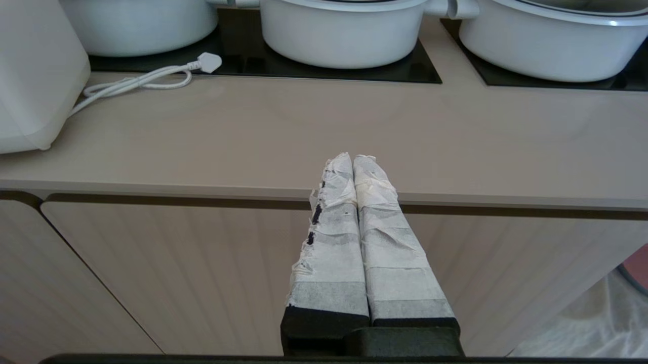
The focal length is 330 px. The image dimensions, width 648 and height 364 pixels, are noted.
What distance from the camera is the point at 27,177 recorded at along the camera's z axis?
0.39 m

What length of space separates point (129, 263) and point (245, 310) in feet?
0.73

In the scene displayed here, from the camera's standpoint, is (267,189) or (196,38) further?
(196,38)

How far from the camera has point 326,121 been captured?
1.618ft

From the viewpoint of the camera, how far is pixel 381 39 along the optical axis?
562 millimetres

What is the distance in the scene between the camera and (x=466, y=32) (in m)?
0.67

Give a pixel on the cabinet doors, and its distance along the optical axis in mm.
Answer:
(177, 273), 523 mm

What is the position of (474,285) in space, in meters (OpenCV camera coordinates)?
(0.244, 0.163, 0.542)

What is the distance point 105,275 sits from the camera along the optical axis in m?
0.53

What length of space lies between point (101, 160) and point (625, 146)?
727mm

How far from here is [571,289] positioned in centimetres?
55.2

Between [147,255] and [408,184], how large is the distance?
1.286 feet

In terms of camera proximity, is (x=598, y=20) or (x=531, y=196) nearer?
(x=531, y=196)

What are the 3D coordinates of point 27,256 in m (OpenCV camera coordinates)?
(-0.453, 0.105, 0.491)

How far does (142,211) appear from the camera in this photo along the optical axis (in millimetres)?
417

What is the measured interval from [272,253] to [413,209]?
0.690 feet

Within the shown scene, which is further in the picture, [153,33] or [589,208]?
[153,33]

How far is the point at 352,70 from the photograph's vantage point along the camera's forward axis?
0.60m
